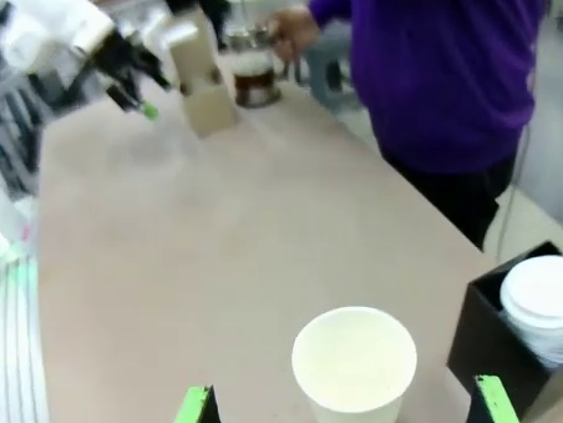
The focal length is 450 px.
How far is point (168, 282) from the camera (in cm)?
60.2
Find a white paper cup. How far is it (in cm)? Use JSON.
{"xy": [354, 386], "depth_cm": 39.8}
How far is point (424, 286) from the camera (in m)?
0.563
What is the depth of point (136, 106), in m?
0.694
